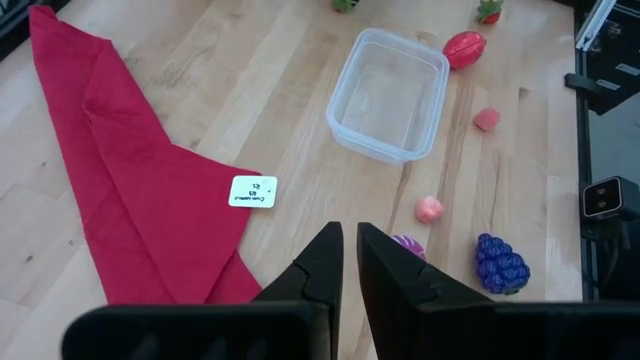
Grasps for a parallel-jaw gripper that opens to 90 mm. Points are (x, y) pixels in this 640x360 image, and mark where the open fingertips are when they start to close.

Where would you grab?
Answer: [[471, 114], [496, 130]]

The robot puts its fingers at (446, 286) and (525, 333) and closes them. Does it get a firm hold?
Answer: No

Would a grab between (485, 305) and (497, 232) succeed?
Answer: Yes

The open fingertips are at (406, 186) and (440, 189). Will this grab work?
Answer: No

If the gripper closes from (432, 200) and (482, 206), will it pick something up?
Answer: No

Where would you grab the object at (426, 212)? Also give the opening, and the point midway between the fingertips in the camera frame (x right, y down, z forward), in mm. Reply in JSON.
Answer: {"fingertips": [[412, 195], [439, 229]], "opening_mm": 47, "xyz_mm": [116, 33, 366]}

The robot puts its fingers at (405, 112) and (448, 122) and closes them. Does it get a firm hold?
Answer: Yes

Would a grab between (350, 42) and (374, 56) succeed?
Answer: No

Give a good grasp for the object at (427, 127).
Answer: [[330, 82], [355, 91]]

